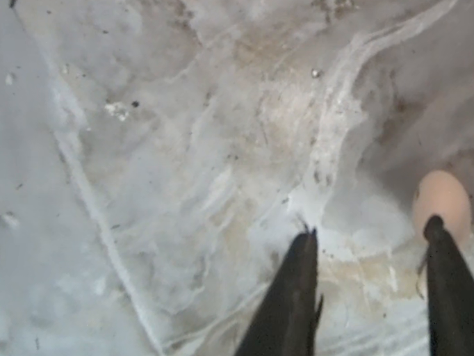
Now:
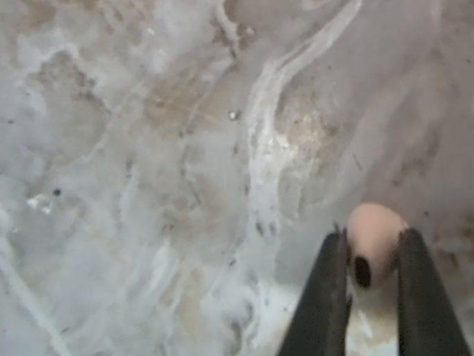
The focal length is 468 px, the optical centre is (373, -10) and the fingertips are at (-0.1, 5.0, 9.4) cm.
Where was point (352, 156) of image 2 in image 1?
[415, 133]
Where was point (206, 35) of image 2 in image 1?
out of view
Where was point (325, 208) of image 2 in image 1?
[381, 172]
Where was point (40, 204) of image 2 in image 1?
[117, 111]
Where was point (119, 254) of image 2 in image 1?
[182, 171]
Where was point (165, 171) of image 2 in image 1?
[241, 108]
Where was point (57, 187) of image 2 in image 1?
[136, 99]
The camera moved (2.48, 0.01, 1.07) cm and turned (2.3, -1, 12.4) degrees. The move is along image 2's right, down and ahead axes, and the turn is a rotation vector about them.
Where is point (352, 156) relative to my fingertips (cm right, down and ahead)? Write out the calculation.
In image 1: (415, 133)
Lens distortion: small
With the camera's turn undone = (415, 133) rotated by (-2.3, 1, -12.4) degrees = (456, 141)
Disparity in x = 456 - 352 = 104 px
Pixels from centre = 456 - 373 = 83 px
Depth = (focal length * move right - pixels from centre * move ahead) / disparity = (468 * 2.48 - 83 * 1.07) / 104 = (1160.64 - 88.81) / 104 = 1071.83 / 104 = 10.3 cm
Right of the camera: about -0.5 cm
Down from the camera: about 3.4 cm
From the fingertips = (right, down, depth) - fingertips = (-0.5, 3.4, 10.3) - (-0.1, 5.0, 9.4) = (-0.4, -1.6, 0.9) cm
If I closed now, would that point be between the fingertips? no
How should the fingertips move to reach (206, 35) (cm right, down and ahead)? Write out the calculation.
In image 1: out of view, so can't triangulate
Depth: about 10.7 cm
Right of the camera = (x - centre x) * depth / focal length = (206 - 373) * 10.7 / 468 = -3.8 cm
Down from the camera = (y - centre y) * depth / focal length = (35 - (-10)) * 10.7 / 468 = 1.0 cm
From the fingertips = (right, down, depth) - fingertips = (-3.8, 1.0, 10.7) - (-0.1, 5.0, 9.4) = (-3.7, -4.0, 1.3) cm
If I closed now, would that point be between the fingertips? no
